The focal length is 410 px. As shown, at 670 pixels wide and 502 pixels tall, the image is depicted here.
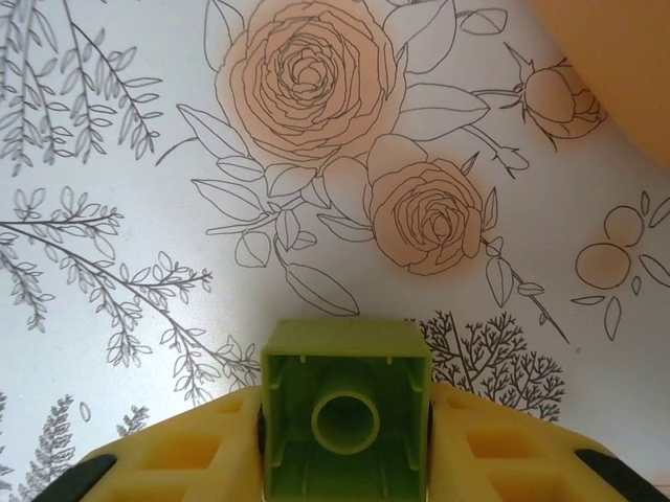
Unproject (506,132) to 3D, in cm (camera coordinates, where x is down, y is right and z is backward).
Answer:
(-2.7, 3.8, -9.2)

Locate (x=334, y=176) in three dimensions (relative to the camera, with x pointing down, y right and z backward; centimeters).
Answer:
(-1.7, -0.1, -9.5)

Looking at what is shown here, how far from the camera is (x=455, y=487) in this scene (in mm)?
65

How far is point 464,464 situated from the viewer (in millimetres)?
63

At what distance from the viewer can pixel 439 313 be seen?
0.098 meters

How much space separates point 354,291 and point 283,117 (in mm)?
44

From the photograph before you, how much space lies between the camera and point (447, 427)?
73mm

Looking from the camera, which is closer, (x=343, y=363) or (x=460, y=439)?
(x=460, y=439)

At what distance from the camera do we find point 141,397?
104 millimetres

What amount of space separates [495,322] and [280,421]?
55 mm

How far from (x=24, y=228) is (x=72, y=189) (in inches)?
0.64

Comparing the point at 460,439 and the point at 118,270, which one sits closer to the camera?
the point at 460,439

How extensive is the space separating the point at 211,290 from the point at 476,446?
67 mm

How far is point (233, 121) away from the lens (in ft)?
0.309

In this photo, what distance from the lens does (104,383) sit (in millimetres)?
104

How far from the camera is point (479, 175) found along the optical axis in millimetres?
93
